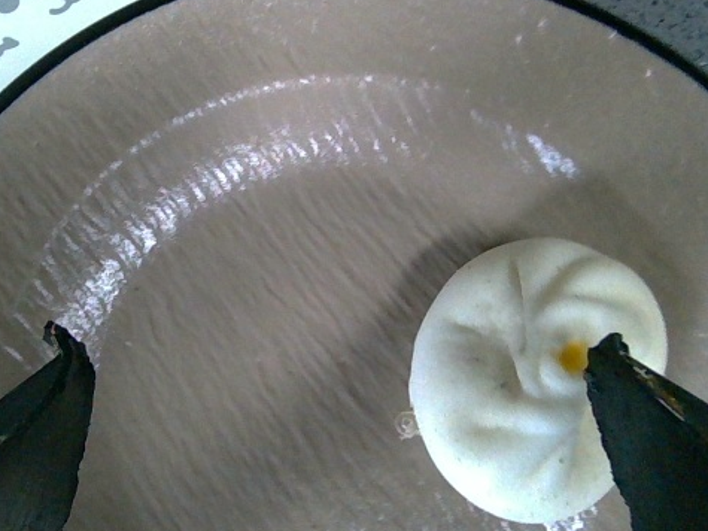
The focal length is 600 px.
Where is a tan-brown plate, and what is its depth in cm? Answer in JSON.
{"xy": [237, 185], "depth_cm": 15.5}
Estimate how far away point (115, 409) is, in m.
0.14
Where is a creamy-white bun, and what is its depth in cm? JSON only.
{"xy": [501, 410], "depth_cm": 11.8}
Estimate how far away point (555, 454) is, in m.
0.12
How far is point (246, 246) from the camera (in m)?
0.15
